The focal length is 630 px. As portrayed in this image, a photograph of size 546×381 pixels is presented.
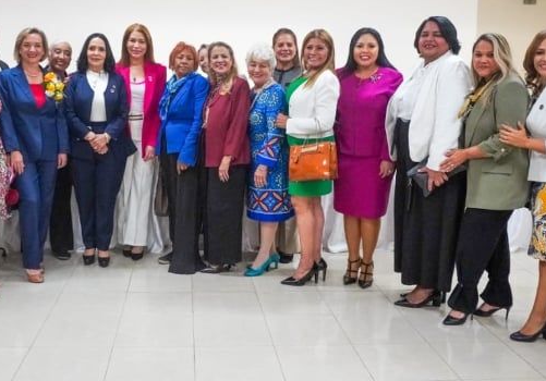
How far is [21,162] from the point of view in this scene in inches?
139

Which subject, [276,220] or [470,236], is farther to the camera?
[276,220]

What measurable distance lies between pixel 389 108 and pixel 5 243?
9.27ft

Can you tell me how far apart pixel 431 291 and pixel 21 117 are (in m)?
2.56

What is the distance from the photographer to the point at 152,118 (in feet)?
13.7

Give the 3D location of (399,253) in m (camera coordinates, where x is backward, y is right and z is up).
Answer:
(-3.72, 0.72, -0.36)

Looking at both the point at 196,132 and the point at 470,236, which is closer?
the point at 470,236

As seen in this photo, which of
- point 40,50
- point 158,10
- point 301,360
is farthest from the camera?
point 158,10

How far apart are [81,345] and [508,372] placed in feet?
6.34

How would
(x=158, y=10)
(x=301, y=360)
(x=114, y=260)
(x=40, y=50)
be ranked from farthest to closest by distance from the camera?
(x=158, y=10) > (x=114, y=260) > (x=40, y=50) > (x=301, y=360)

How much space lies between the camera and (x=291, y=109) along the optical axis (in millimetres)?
3712

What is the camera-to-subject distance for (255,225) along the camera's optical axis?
465cm

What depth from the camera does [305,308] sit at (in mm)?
3572

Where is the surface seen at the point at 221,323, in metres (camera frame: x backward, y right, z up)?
(-3.30, -0.27, -0.70)

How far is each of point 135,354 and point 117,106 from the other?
174 cm

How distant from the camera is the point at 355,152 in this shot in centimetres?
369

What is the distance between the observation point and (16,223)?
14.4 feet

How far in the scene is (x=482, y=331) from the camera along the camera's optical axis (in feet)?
11.0

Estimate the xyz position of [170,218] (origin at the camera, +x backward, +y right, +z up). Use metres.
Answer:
(-4.34, -0.72, -0.19)

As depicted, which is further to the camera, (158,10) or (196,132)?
(158,10)

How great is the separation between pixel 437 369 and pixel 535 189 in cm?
95

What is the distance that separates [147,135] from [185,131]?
1.05 feet

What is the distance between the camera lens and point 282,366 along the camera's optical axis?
2.83 m
